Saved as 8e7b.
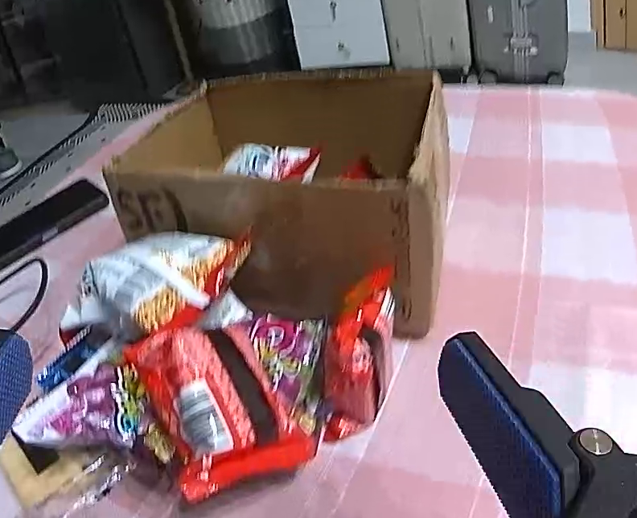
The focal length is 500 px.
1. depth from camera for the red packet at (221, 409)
0.193 m
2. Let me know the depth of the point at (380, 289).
0.248 m
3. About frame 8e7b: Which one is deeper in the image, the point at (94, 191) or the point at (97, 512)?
the point at (94, 191)
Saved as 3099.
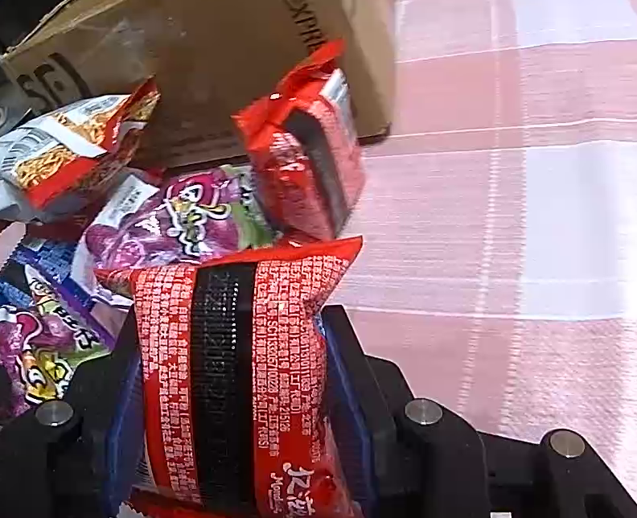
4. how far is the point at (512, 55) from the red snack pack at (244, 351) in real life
0.208 m
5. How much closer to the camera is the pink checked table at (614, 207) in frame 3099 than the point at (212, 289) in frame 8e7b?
0.092 m
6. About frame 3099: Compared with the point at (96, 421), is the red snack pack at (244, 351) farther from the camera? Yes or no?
yes
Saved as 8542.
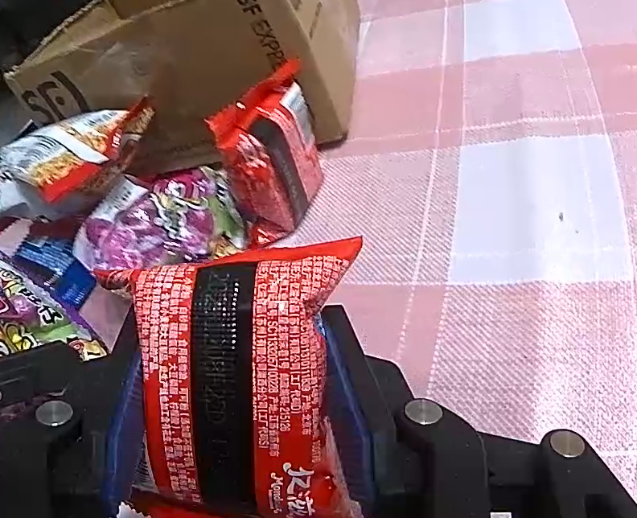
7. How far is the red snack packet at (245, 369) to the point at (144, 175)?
0.234 m
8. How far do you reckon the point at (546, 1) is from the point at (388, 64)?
0.124 m
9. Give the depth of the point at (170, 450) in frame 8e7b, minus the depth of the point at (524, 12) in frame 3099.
-0.041 m
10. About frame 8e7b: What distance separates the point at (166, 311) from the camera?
0.227 m
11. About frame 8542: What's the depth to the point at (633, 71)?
0.211 m
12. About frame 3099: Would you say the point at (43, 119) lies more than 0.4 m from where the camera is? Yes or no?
no
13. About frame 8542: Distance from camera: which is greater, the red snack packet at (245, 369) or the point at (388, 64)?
the point at (388, 64)
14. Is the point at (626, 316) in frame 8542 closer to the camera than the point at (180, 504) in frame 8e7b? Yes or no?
yes
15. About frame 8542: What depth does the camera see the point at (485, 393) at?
0.155 m
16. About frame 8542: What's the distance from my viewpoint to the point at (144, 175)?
0.305 m
